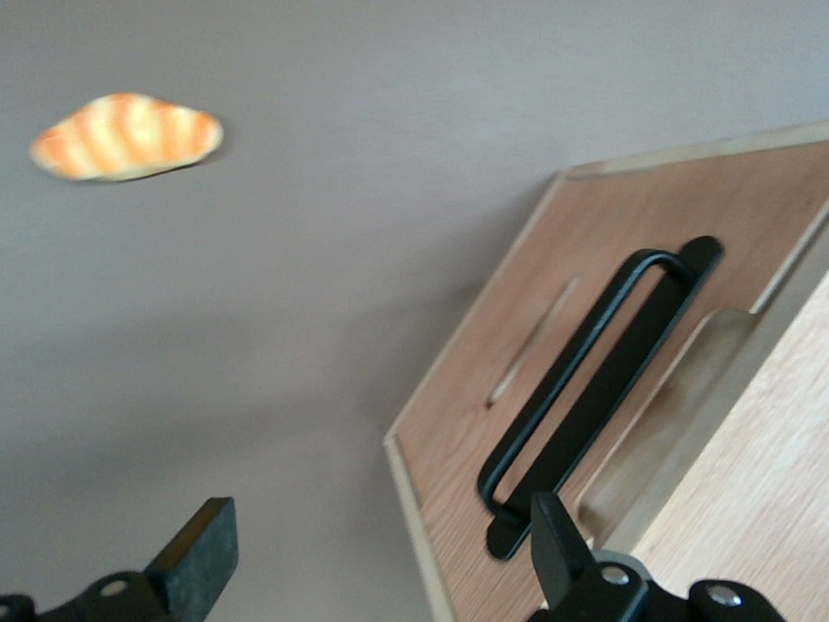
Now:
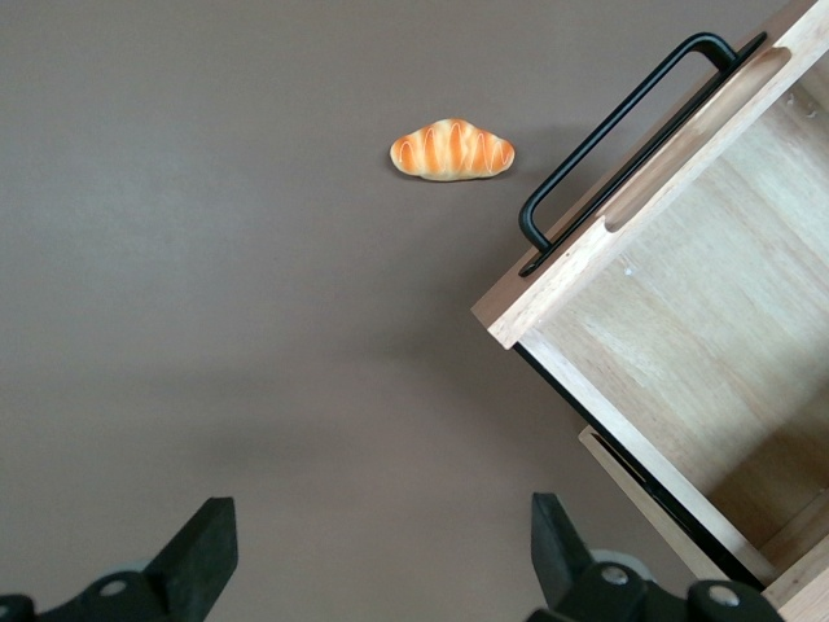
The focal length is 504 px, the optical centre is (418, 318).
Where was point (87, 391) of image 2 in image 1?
out of view
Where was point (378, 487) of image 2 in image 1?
hidden
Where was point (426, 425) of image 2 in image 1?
[205, 475]
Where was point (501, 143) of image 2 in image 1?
[194, 117]
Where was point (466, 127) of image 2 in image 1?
[135, 104]
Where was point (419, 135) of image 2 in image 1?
[67, 125]
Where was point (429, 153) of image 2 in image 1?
[92, 147]
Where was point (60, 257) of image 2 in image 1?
out of view
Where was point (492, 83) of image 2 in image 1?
[163, 34]
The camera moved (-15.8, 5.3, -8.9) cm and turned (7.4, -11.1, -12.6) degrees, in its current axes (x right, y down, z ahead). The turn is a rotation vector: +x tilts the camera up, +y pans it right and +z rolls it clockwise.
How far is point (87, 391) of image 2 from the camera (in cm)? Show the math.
Same point in image 1: out of view, so can't triangulate
Estimated depth ≈ 59.6 cm
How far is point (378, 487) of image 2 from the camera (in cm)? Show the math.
Same point in image 1: hidden, so can't triangulate
Estimated depth ≈ 59.9 cm
